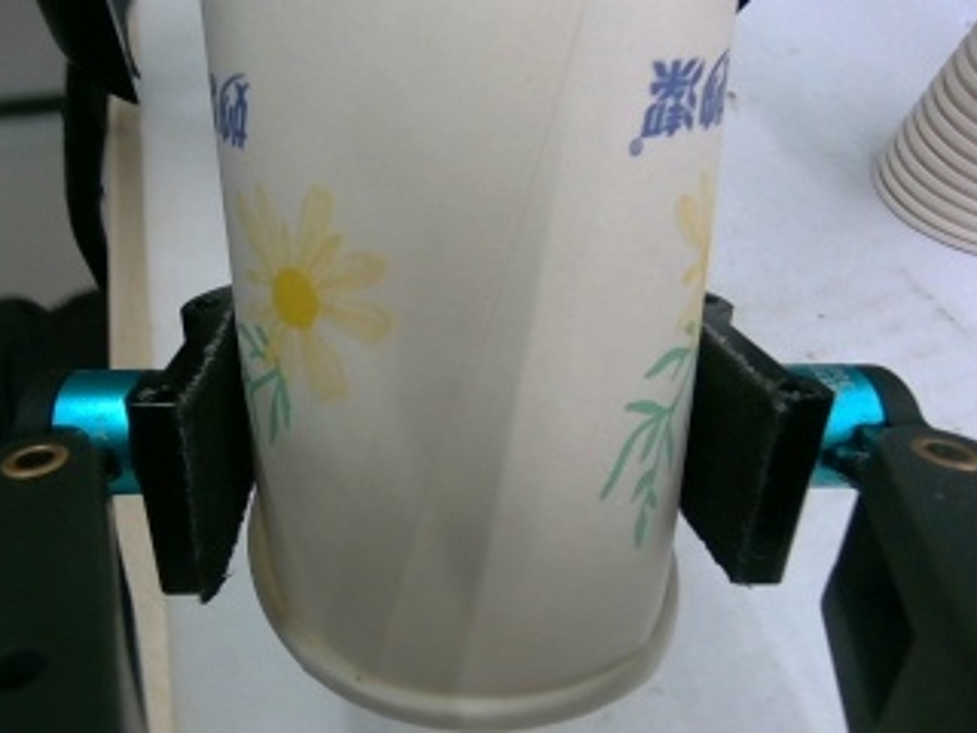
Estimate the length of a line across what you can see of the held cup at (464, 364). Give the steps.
Actual size ≈ 5.5 cm
Edge pixels: (242, 364), (694, 364)
Size in the image = 694 - 242 = 452 px
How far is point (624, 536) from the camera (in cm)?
8.0
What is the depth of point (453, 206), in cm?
6.4
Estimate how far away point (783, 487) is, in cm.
7.7
